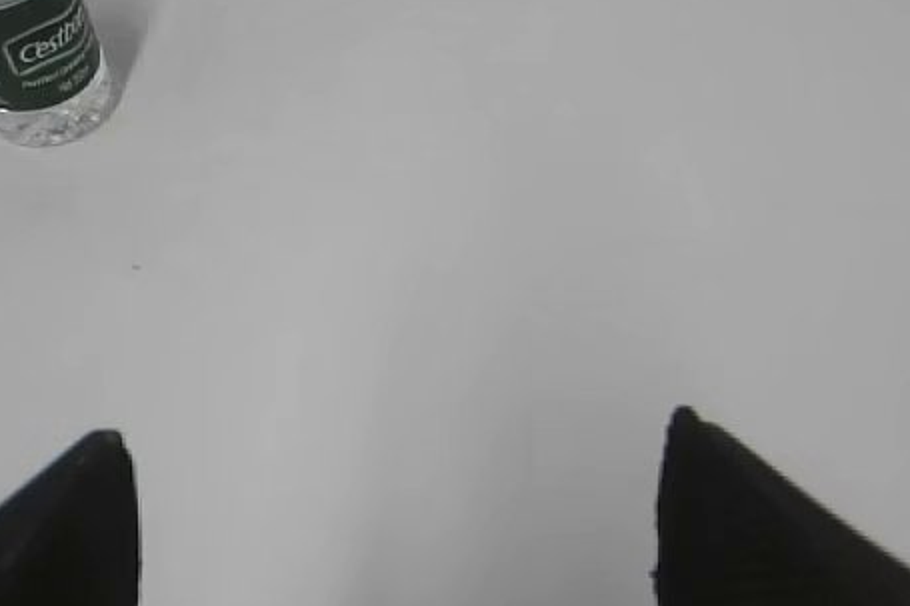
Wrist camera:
how much to move the arm left or right and up or down so it lines up with the bottle at (5, 13) Just 14.1 cm left and 1.4 cm up.
Along the gripper's forward direction, how far do the fingertips have left to the bottle at (5, 13)? Roughly 28.0 cm ahead of the tips.
